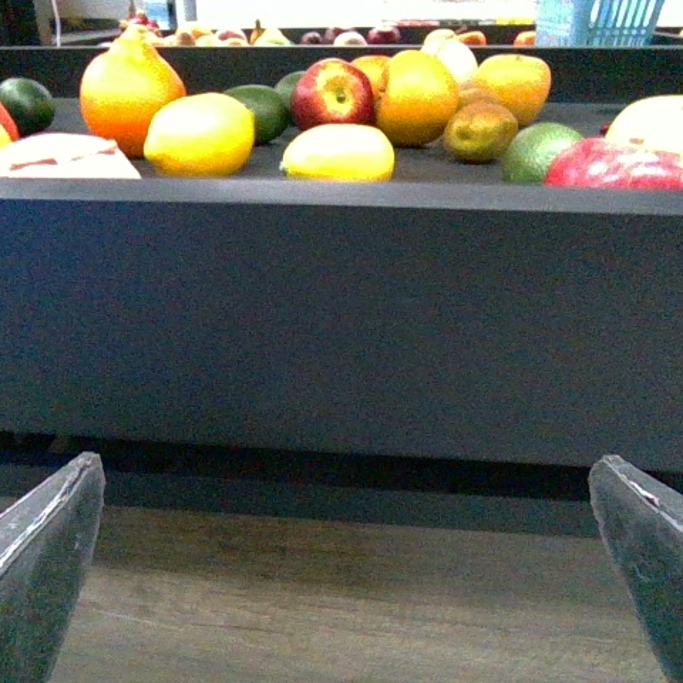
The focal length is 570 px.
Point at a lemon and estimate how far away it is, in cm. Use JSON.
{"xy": [337, 151], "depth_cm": 40.3}
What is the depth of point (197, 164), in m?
0.431
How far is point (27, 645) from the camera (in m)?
0.077
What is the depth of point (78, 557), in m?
0.090
